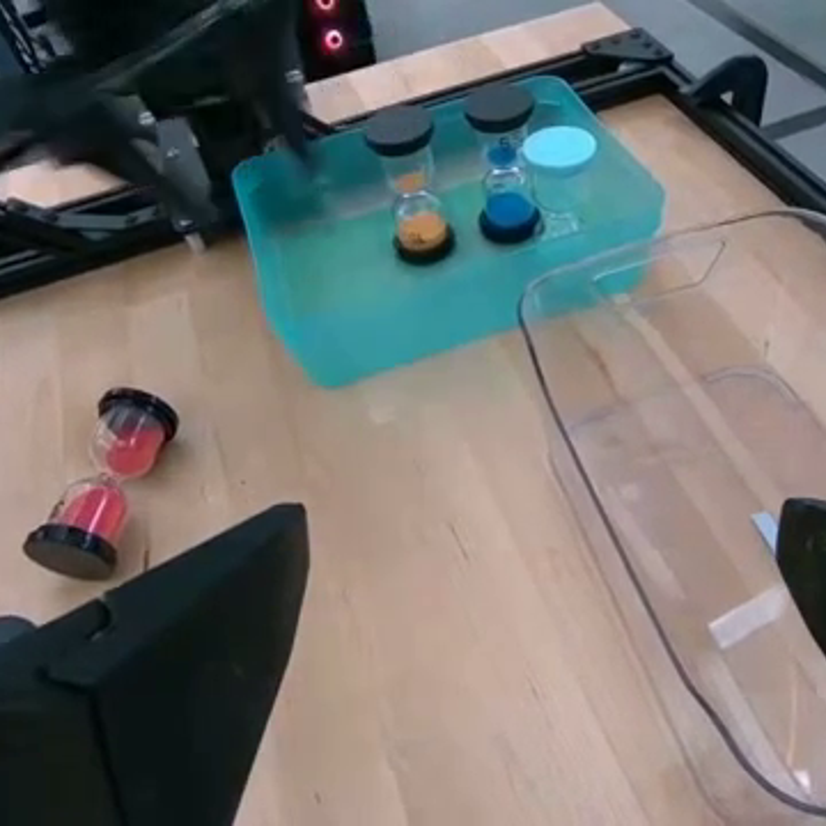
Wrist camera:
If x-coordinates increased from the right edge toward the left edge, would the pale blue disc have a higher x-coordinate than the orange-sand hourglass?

no

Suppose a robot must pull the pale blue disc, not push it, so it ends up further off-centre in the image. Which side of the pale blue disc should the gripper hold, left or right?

right

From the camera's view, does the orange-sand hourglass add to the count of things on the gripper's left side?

yes

